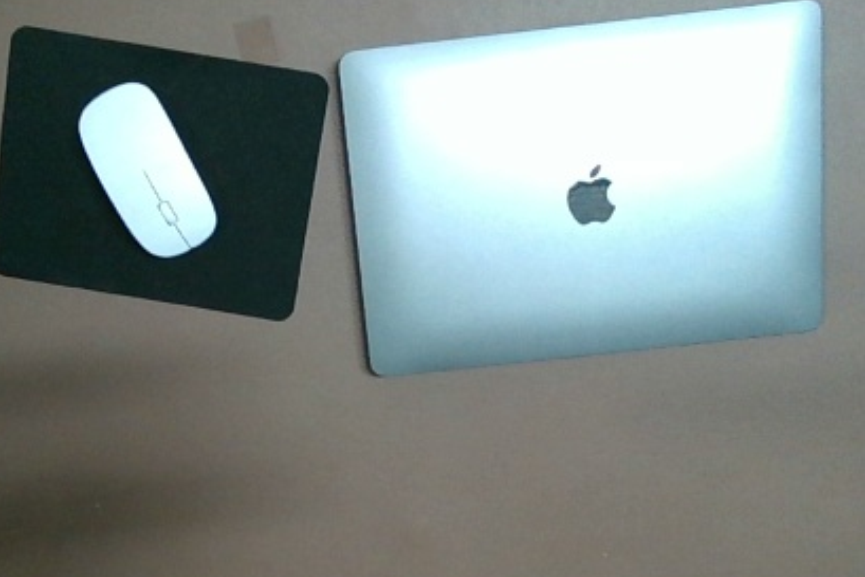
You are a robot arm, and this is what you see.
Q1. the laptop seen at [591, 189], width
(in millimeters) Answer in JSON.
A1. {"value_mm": 210}

